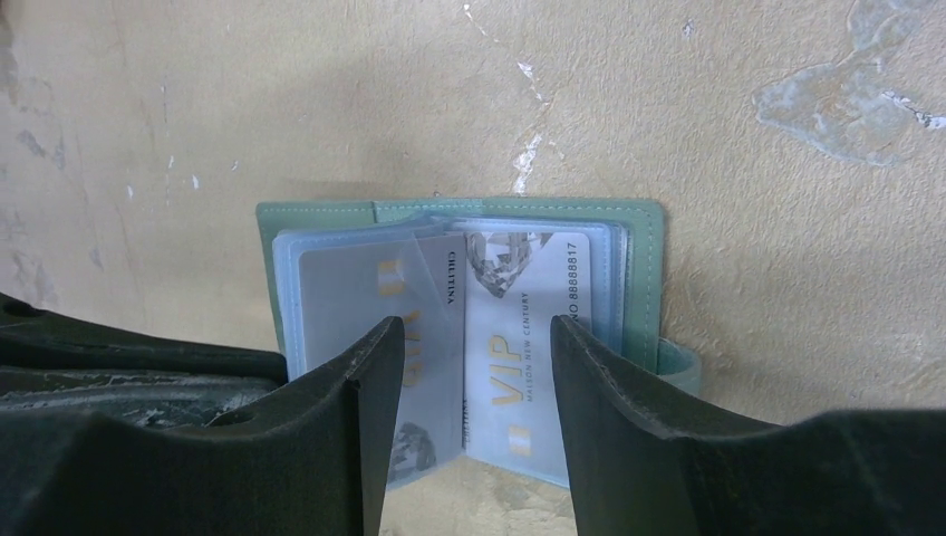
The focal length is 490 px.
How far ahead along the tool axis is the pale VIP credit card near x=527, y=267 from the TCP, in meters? Around 0.017 m.
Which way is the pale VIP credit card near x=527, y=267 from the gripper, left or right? Right.
